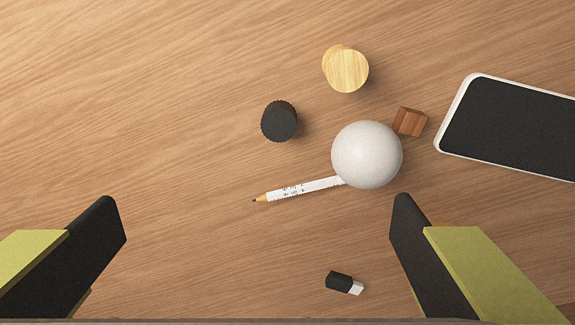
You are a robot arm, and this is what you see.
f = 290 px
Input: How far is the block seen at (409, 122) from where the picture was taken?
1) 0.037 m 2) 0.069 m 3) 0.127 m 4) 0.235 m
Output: 4
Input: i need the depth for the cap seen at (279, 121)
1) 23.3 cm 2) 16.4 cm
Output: 1
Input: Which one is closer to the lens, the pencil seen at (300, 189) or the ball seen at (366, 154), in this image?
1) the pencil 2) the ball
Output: 2
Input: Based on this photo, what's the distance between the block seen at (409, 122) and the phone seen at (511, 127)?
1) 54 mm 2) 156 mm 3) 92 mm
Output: 3
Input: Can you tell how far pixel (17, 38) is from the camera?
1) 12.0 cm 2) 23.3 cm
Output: 2
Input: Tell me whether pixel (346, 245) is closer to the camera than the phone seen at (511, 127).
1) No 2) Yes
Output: 1
